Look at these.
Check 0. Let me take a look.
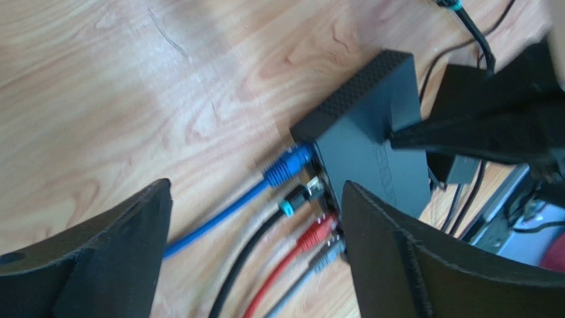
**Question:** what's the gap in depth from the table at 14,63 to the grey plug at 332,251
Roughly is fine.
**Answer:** 0.16 metres

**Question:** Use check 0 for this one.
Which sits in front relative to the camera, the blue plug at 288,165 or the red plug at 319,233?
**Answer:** the blue plug

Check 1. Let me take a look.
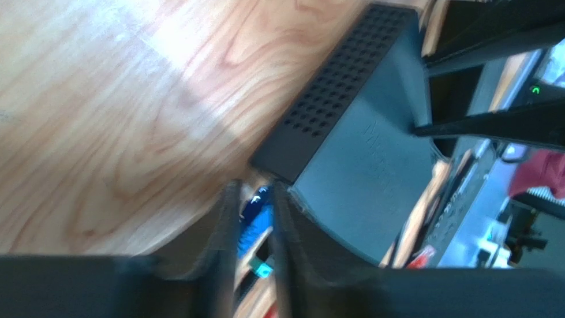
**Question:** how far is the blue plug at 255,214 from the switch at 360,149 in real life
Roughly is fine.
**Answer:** 0.06 metres

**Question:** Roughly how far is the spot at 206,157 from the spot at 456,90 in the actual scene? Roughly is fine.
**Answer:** 0.19 metres

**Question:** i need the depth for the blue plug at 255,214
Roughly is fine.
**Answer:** 0.15 metres

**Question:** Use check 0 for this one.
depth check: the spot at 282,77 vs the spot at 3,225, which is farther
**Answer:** the spot at 282,77

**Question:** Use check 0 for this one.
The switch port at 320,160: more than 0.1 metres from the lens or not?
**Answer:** yes

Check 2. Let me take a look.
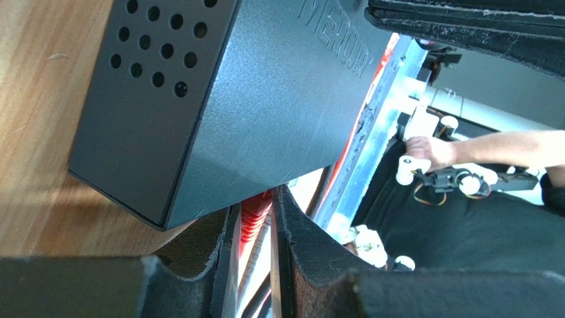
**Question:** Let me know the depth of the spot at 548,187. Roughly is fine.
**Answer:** 0.96 metres

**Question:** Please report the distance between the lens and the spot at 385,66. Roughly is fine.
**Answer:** 0.39 metres

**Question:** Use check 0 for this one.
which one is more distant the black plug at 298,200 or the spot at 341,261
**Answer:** the spot at 341,261

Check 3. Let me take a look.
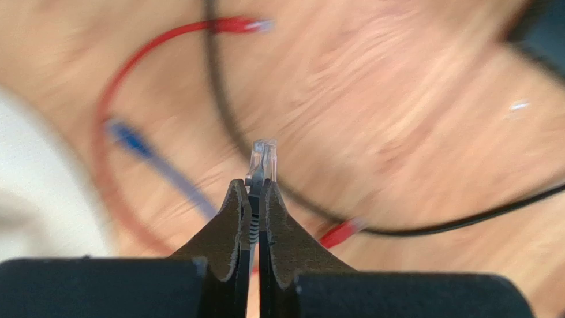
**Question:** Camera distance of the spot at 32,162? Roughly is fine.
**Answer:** 0.29 metres

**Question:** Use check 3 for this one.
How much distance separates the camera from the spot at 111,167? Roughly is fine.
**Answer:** 0.30 metres

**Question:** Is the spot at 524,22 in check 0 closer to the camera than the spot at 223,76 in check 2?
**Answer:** no

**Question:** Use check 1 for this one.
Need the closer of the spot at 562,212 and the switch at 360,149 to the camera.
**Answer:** the switch at 360,149

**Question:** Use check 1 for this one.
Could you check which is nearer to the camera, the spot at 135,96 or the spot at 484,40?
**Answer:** the spot at 135,96

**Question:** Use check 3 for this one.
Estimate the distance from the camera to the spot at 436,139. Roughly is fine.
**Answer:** 0.34 metres

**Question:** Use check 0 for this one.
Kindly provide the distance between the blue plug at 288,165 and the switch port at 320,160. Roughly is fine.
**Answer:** 0.02 metres

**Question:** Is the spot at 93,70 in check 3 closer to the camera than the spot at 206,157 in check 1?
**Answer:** no

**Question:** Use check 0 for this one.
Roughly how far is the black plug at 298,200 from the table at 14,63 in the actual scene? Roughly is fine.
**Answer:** 0.17 metres

